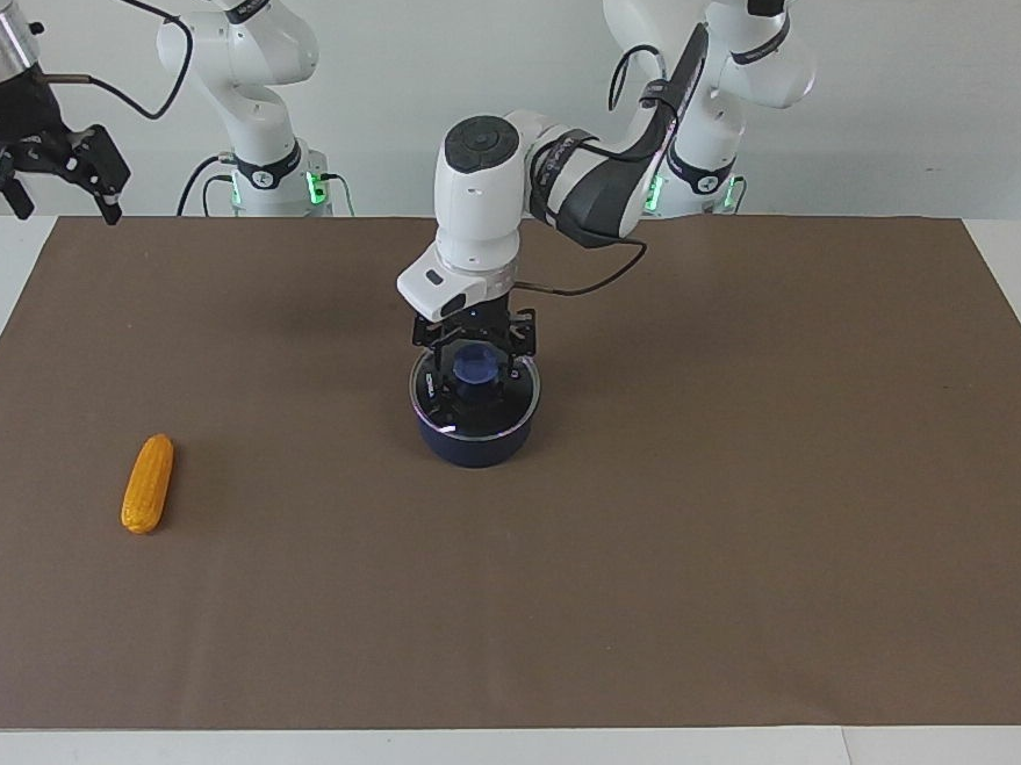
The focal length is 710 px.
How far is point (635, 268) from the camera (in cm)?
118.2
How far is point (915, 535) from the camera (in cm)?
91.5
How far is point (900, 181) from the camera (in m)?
2.02
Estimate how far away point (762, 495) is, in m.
0.94
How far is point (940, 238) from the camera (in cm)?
122.7
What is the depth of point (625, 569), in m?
0.88
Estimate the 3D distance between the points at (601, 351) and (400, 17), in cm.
98.8
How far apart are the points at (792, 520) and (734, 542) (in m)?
0.09
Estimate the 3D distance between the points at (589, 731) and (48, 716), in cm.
59.0
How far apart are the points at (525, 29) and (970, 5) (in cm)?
99.9
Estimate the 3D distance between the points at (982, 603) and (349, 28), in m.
1.56
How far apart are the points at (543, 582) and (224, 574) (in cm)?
39.0
